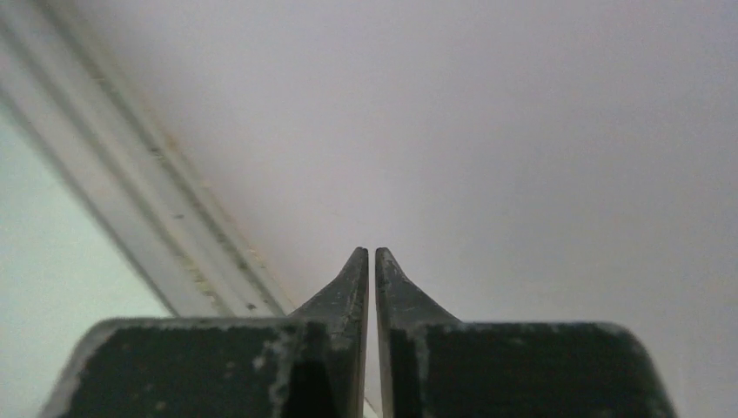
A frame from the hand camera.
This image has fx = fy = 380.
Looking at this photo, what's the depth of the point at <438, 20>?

The camera sees the point at <438, 20> at a depth of 8.2 in.

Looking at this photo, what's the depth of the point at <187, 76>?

The camera sees the point at <187, 76> at a depth of 10.2 in.

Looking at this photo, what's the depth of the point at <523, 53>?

The camera sees the point at <523, 53> at a depth of 8.0 in.

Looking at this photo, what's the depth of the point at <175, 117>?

The camera sees the point at <175, 117> at a depth of 10.9 in.

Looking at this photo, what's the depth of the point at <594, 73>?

The camera sees the point at <594, 73> at a depth of 7.7 in.

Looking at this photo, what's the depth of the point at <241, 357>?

The camera sees the point at <241, 357> at a depth of 1.3 in.

